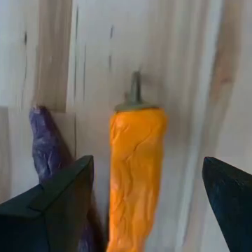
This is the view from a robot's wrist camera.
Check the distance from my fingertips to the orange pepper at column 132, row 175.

0.013 metres.

